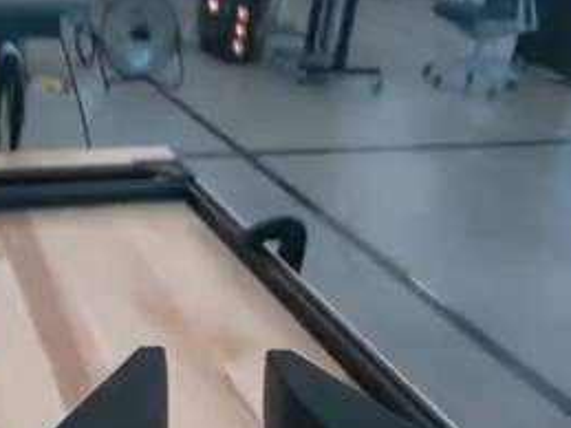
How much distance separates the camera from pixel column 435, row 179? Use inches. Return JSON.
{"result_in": 158.4}

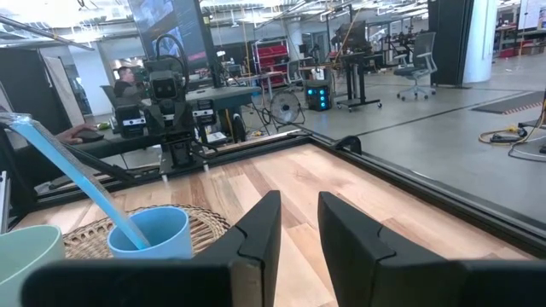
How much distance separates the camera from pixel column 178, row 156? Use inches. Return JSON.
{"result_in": 28.8}

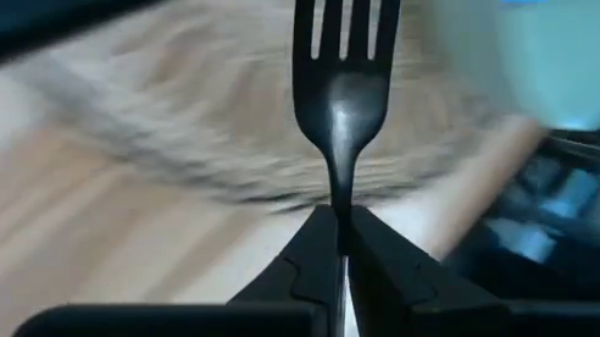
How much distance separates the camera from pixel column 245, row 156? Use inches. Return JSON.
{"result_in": 8.4}

